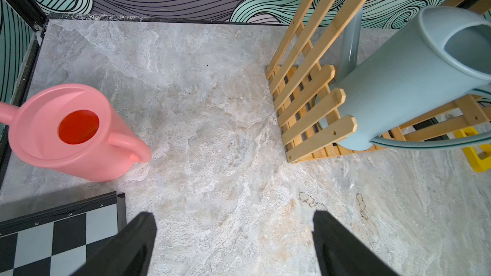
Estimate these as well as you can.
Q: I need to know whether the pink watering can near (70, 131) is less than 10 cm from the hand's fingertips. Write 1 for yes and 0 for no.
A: 0
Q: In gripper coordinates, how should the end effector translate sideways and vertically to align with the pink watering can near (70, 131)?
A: left by 19.2 cm, then down by 2.2 cm
